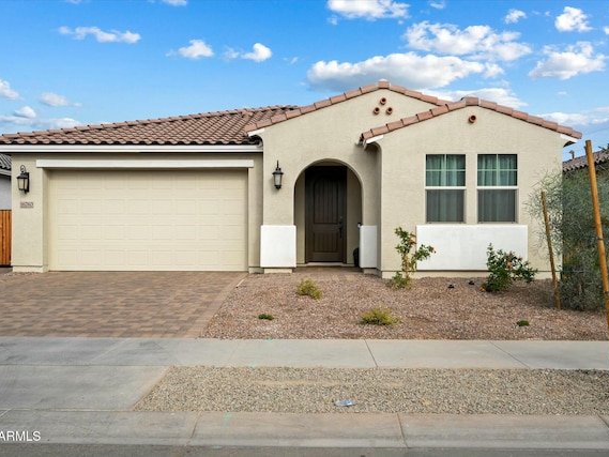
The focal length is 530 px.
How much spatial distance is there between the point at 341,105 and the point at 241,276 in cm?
496

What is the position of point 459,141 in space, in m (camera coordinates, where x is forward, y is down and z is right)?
(12.33, -2.00, 3.58)

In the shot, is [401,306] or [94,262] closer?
[401,306]

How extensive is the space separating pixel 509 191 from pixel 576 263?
3614 millimetres

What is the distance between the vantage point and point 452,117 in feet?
40.5

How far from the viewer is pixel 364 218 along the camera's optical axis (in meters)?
13.3

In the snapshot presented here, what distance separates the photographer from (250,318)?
853 cm

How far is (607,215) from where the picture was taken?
8485 mm

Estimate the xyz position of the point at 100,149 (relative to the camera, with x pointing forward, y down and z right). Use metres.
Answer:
(13.62, -2.02, -5.20)

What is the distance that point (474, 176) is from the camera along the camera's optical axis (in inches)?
485

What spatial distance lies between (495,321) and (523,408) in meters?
3.76

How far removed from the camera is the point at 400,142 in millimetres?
12392

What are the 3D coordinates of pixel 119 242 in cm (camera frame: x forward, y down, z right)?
(1423, 37, -492)

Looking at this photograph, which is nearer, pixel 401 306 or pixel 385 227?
pixel 401 306

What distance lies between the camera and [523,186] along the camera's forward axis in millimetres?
12274

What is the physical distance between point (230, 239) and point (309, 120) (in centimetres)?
373

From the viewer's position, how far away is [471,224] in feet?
40.5

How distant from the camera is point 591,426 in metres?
4.51

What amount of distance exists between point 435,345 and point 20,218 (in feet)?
37.4

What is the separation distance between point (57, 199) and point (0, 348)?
8165 millimetres

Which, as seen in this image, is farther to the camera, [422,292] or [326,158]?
[326,158]

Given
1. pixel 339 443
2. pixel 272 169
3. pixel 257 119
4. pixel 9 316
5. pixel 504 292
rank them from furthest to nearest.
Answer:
1. pixel 257 119
2. pixel 272 169
3. pixel 504 292
4. pixel 9 316
5. pixel 339 443

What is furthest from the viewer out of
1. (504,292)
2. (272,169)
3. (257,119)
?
(257,119)
